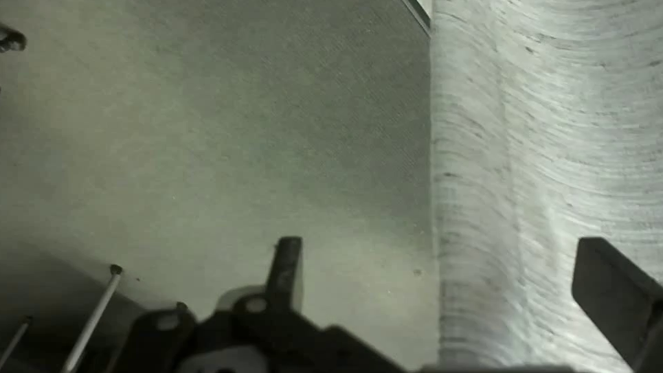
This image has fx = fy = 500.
**Question:** Need the farther of the point at (310, 104) and the point at (87, 161) from the camera.
**Answer:** point at (87, 161)

**Question:** Need the farther of the point at (267, 130) and the point at (32, 283) from the camera.
**Answer:** point at (32, 283)

**Question:** Need the farther of the point at (135, 42) and the point at (160, 292) from the camera.
**Answer:** point at (160, 292)

**Question:** Give me the depth of the point at (330, 62). (in centimetres)
**Answer:** 173

**Question:** Can you estimate how far the point at (160, 292) is from the point at (32, 283) (centimetres)?
**Answer:** 89

